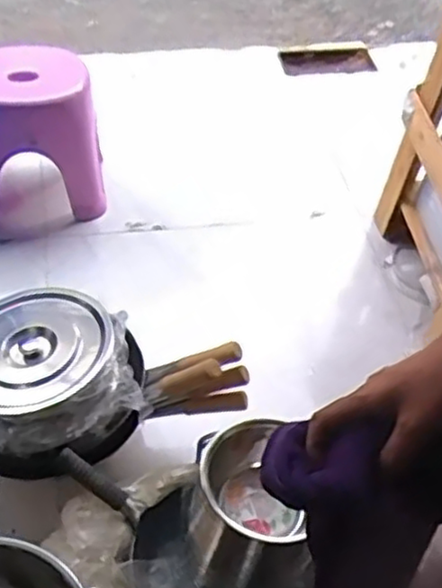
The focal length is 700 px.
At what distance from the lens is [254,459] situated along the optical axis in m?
0.93

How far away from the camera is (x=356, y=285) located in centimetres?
217.8

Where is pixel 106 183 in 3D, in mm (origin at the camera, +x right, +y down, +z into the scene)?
(-298, -274, 1840)

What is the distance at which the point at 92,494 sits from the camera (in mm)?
1136

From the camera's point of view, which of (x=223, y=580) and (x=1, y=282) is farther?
(x=1, y=282)

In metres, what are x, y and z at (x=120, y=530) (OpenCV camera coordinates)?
(-0.162, 0.382, 1.074)

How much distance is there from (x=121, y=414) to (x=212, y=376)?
18.6cm

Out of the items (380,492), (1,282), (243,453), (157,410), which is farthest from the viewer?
(1,282)

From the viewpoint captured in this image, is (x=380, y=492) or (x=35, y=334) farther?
(x=35, y=334)

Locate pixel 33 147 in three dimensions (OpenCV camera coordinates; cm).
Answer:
(-44.2, -33.4, 167.3)

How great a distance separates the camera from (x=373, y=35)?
2.72 m

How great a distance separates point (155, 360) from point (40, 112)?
0.93m

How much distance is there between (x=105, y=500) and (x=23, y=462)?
0.17 metres

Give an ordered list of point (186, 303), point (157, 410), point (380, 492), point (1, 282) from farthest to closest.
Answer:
point (186, 303) > point (1, 282) > point (157, 410) > point (380, 492)

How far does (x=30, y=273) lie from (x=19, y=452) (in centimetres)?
68.1

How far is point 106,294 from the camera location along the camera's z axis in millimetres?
1952

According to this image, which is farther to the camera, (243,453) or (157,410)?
(157,410)

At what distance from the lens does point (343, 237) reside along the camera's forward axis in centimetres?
233.9

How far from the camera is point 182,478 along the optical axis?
1.14m

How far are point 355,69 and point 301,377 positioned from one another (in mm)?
1141

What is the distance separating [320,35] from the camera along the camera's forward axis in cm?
269.7

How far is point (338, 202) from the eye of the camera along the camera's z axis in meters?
2.31

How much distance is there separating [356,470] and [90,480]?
69.2 centimetres
